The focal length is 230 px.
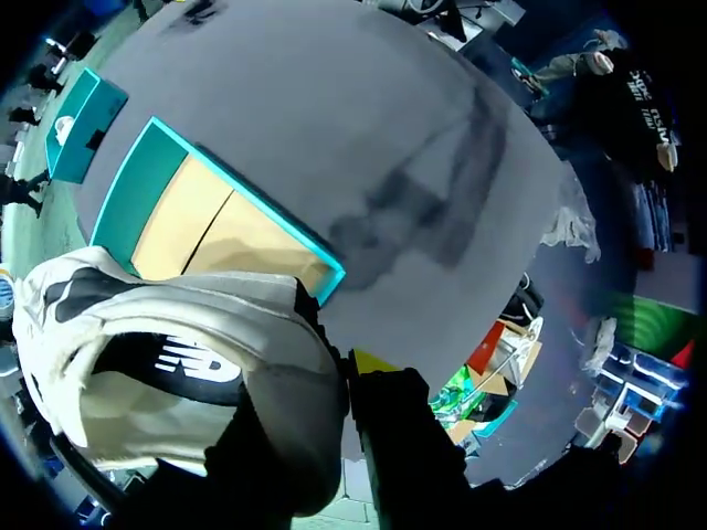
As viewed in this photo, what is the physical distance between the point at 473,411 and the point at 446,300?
1.105 m

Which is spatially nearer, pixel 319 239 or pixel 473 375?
pixel 319 239

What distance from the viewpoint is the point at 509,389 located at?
857 millimetres

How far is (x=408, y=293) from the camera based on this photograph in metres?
0.392

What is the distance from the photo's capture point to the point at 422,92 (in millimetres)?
363

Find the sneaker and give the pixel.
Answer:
(165, 375)

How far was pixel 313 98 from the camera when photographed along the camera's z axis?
35.5 cm

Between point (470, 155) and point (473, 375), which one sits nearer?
point (470, 155)

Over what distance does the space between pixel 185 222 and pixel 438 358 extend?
548mm

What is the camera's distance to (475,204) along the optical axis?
387 millimetres

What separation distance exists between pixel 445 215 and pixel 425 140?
14.6 centimetres

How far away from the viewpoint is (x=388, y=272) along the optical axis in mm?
387

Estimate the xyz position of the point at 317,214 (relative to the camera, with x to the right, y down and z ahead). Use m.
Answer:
(-0.043, -0.080, 0.373)

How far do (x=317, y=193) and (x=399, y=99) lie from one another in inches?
9.96

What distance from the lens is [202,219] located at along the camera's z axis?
357 mm

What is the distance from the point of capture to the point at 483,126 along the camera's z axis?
0.374 metres

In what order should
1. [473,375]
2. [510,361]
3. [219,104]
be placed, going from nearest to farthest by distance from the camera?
[219,104], [510,361], [473,375]

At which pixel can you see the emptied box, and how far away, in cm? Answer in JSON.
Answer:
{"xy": [221, 225], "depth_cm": 36.1}

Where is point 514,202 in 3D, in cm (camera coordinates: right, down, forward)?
(36.5, -13.2, 39.2)
